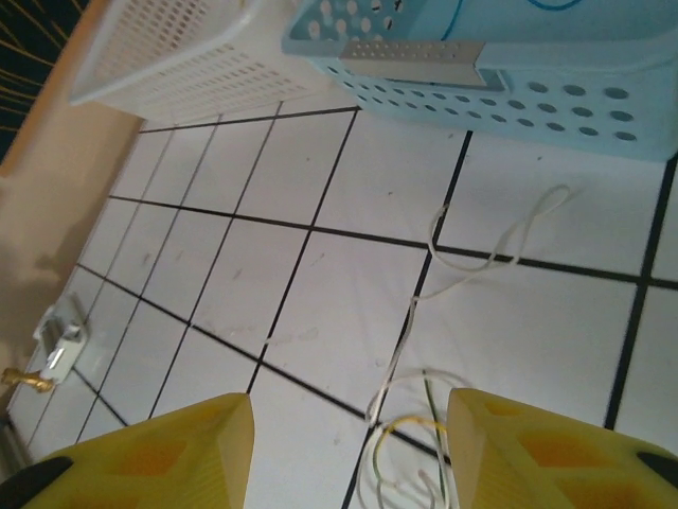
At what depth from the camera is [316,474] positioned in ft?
0.76

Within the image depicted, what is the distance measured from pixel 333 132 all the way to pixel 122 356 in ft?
0.96

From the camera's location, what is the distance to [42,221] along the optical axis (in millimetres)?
585

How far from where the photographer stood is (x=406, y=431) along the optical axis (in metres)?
0.21

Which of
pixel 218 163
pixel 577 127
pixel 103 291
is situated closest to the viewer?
pixel 577 127

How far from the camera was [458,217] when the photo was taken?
0.23 meters

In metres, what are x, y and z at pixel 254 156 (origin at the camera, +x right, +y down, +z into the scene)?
(-0.077, -0.094, 0.382)

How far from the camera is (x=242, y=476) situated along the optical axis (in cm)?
8.6

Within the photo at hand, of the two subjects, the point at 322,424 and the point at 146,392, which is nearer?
the point at 322,424

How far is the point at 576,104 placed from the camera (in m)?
0.17

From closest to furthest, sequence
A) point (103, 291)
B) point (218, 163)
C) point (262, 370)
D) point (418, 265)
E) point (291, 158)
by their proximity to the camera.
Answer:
1. point (418, 265)
2. point (262, 370)
3. point (291, 158)
4. point (218, 163)
5. point (103, 291)

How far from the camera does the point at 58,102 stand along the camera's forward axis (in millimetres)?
576

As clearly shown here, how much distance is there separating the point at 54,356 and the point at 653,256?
519 millimetres

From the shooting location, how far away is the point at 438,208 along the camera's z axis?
243 millimetres

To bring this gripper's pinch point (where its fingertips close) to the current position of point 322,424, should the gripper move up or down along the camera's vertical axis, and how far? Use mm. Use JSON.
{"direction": "down", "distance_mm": 61}

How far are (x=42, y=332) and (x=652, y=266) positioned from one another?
567mm

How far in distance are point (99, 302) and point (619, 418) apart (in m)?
0.49

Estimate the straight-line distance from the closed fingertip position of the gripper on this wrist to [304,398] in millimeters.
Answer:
170

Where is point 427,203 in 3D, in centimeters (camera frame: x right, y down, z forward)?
(5.3, -3.3, 24.9)

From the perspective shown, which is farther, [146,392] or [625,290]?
[146,392]

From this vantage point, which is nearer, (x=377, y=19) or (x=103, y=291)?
(x=377, y=19)

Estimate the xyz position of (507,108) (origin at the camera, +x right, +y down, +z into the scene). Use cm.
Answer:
(8.0, -7.1, 19.7)

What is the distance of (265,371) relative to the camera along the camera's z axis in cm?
28.0

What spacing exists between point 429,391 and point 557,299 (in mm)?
75

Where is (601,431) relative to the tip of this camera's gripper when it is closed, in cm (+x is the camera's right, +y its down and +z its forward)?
(4.2, -0.6, -2.4)

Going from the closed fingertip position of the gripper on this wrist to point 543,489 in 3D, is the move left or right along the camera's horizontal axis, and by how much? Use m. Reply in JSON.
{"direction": "right", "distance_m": 0.025}

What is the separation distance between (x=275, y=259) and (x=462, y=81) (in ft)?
0.62
